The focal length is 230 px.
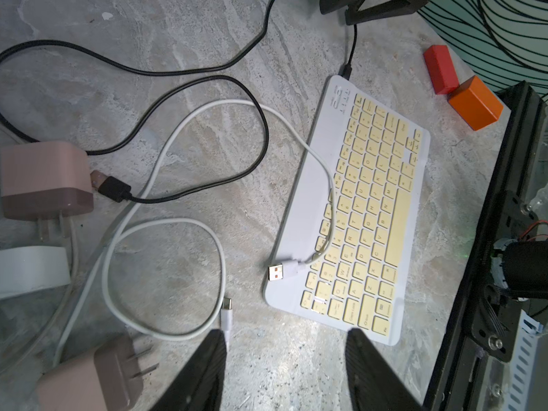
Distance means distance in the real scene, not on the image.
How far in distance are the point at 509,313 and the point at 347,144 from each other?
26.7cm

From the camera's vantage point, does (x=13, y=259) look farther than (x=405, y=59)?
No

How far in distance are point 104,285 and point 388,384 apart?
7.26 inches

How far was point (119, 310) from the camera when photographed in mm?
179

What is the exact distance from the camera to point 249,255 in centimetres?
20.9

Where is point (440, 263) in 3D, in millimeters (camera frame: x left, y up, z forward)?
(-197, -64, 263)

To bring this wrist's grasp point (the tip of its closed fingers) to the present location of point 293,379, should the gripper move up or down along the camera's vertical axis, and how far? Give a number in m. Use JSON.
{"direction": "down", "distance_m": 0.091}

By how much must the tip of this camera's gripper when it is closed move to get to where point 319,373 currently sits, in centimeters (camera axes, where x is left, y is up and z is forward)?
(-3.8, -9.1, 11.2)

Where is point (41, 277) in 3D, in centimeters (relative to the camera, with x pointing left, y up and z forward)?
(13.6, -3.9, 14.0)

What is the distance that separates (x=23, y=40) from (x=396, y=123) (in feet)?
1.194

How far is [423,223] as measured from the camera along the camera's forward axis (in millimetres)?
265

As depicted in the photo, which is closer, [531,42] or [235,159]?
[235,159]

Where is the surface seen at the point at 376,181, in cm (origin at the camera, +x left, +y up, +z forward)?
(-11.5, 2.5, 25.4)

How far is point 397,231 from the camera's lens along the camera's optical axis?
0.821 feet

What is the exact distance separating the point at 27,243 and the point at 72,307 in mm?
55

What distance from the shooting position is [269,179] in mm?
227

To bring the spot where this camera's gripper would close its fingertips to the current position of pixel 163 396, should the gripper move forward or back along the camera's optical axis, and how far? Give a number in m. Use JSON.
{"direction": "back", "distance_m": 0.029}

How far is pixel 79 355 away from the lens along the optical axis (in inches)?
6.20

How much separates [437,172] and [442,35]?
0.890 ft

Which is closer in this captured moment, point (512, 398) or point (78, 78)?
point (78, 78)

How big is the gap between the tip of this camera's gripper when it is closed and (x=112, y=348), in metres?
0.132

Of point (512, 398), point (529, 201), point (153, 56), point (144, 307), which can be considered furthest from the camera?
point (529, 201)

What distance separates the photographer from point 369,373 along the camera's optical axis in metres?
0.068

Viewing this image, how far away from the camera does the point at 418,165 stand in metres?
0.275

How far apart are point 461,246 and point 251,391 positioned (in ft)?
0.931

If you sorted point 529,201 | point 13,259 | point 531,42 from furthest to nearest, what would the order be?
point 531,42
point 529,201
point 13,259

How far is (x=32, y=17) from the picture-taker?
0.203 metres
